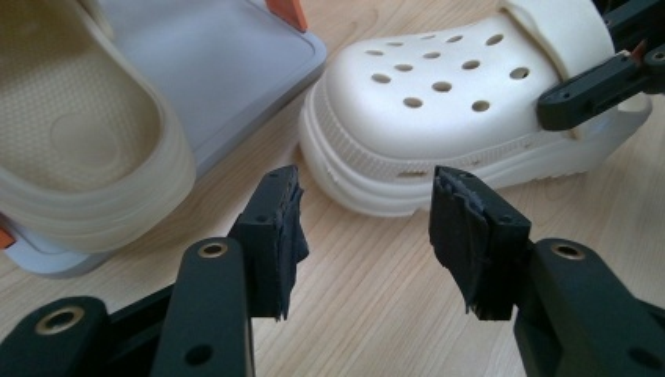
Question: ok so pixel <537, 197> and the beige shoe @ <87, 134>, which one is further away from the camera in this shot
Answer: pixel <537, 197>

Question: What is the depth value of pixel <610, 258>? A rough figure will do.
Answer: about 26 cm

Question: In terms of distance to the camera, which is greater: pixel <115, 319> or pixel <363, 102>?
Answer: pixel <363, 102>

Question: How much distance separates the camera from pixel <518, 41>? A rough figure will do.
Answer: about 17 cm

Question: For the log: distance between the beige shoe @ <87, 134> and pixel <119, 58>? A rough figure will do.
Answer: about 4 cm

Question: Depth to pixel <49, 236>, please. A rough figure will do.
Answer: about 15 cm

Question: Please determine how far apart pixel <610, 258> and pixel <115, 319> are. A rough figure will do.
Answer: about 32 cm

Question: Need depth of pixel <119, 58> from the camera. A rough figure will do.
Answer: about 16 cm

